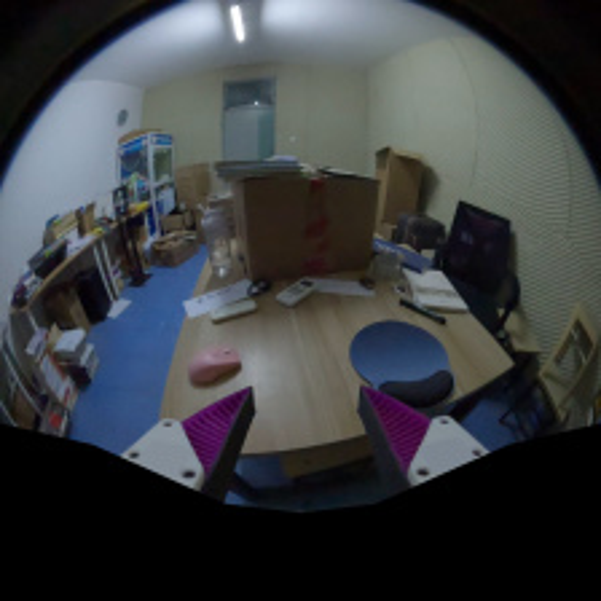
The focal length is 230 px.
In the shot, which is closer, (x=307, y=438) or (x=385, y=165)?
(x=307, y=438)

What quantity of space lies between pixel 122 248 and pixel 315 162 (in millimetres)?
3205

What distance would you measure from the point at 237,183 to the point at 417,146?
2.495 metres

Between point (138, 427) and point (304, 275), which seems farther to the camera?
point (138, 427)

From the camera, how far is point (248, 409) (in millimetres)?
137

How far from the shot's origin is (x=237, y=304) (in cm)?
59.9

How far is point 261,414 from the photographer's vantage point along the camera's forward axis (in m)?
0.352

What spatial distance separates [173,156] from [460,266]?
423.7 centimetres

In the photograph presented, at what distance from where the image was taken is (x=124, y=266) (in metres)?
2.327

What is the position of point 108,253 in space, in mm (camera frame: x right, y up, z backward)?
(-2431, 585, -2155)

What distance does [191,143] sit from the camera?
2921mm

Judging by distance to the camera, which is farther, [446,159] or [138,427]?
[446,159]

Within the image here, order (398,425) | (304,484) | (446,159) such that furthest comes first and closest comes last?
(446,159)
(304,484)
(398,425)

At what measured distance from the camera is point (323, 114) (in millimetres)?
2943

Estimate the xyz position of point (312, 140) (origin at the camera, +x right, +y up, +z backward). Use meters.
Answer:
(0.191, 2.599, -3.197)

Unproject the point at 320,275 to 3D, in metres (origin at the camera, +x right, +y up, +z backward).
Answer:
(0.064, 0.080, -0.755)

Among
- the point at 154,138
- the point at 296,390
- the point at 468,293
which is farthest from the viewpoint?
the point at 154,138

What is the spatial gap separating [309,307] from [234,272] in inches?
12.79

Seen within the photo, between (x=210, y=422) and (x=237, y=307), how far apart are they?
0.497 metres

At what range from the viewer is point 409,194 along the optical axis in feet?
6.773

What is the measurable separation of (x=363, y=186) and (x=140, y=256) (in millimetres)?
2831

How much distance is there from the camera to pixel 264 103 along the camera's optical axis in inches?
107.87

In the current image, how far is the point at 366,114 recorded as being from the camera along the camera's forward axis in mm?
2956
